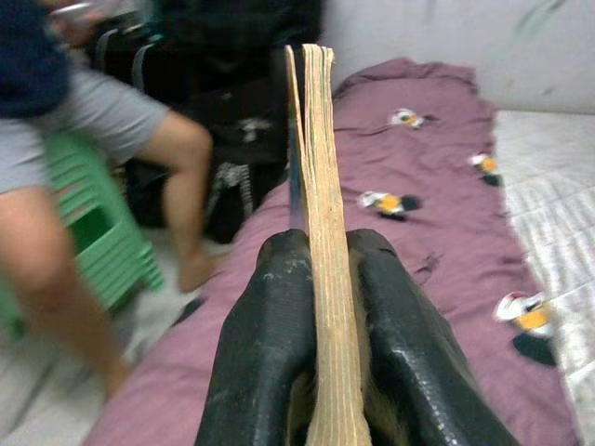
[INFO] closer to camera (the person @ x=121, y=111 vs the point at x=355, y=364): point at x=355, y=364
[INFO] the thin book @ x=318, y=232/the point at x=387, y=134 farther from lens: point at x=387, y=134
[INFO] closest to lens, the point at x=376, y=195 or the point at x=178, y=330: point at x=178, y=330
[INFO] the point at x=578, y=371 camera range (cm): 46.8
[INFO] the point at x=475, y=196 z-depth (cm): 78.1
